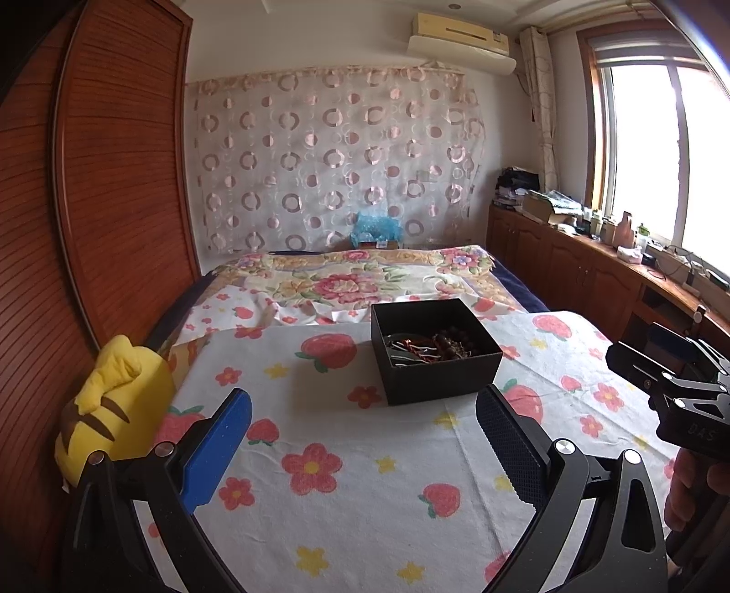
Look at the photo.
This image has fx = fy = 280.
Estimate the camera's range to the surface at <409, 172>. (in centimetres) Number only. 193.8
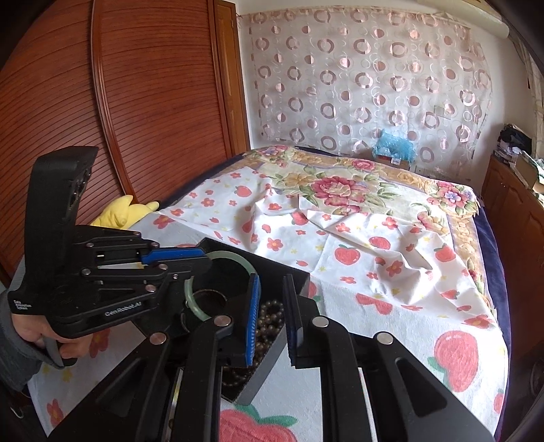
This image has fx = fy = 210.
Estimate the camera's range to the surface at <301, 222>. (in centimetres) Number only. 75.1
